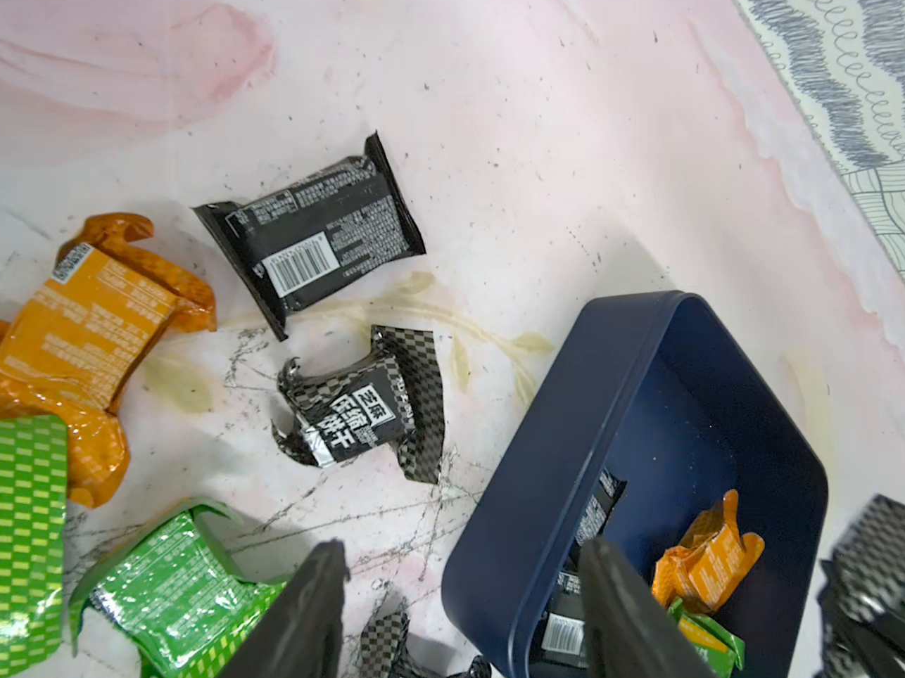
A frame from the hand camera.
From the camera's view, which of the two is not the rightmost: the orange wrapper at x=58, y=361 or the black packet at x=306, y=238?
Options: the orange wrapper | the black packet
the orange wrapper

Moving the black packet at x=306, y=238 only sideways to close the gap with the orange wrapper, does it go right or left?
Options: left | right
left

